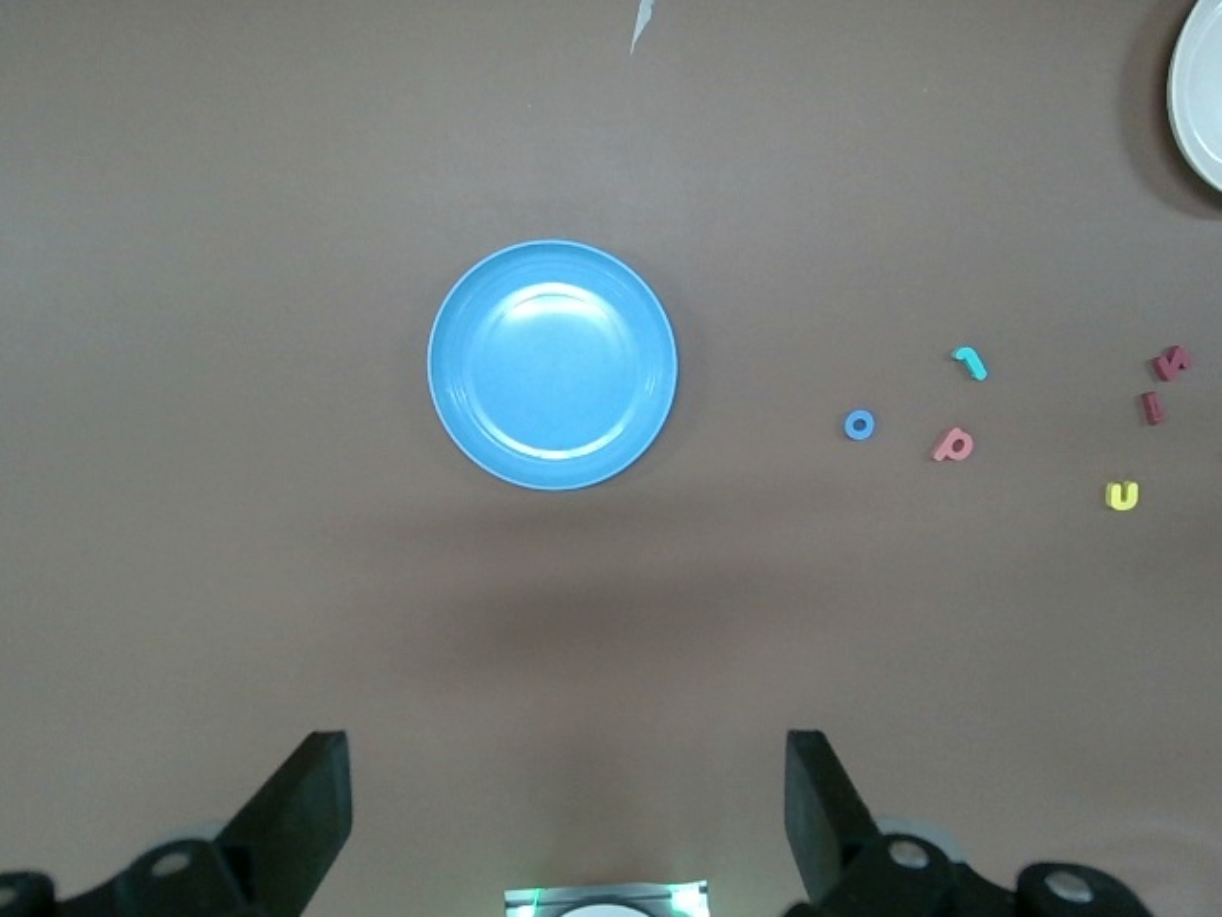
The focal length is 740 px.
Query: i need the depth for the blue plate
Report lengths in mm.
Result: around 605 millimeters
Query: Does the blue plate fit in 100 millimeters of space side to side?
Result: no
